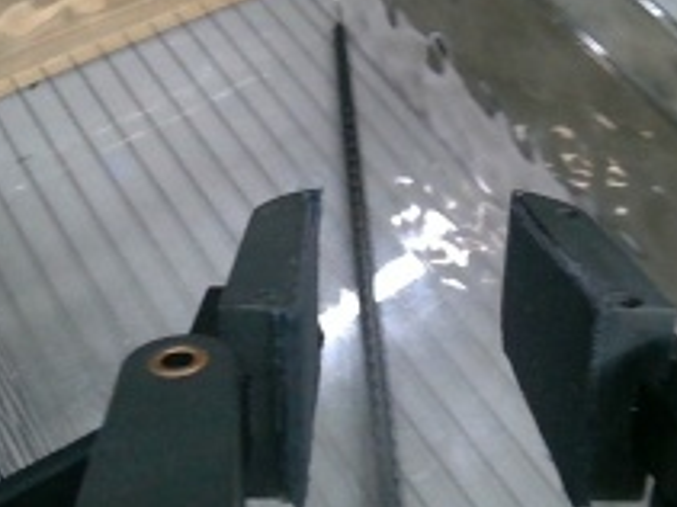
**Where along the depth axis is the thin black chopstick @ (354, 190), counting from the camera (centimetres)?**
22.4cm from the camera.

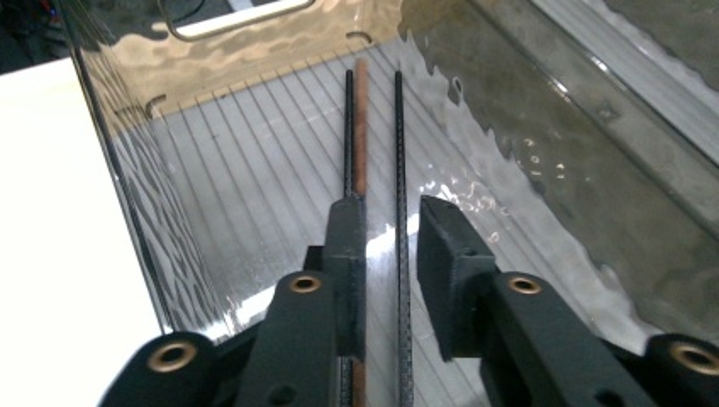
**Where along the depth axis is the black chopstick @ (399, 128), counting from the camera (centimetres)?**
21.5cm from the camera.

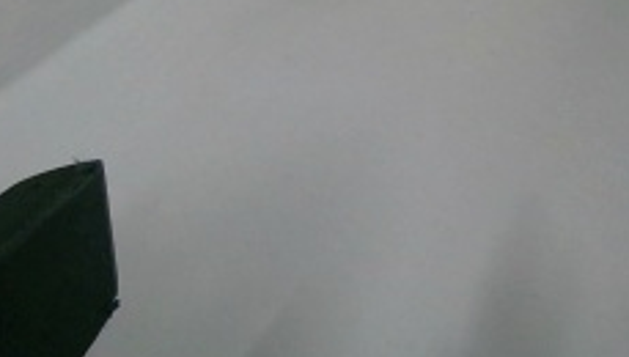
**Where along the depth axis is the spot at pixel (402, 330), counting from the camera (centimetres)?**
14.0cm from the camera.

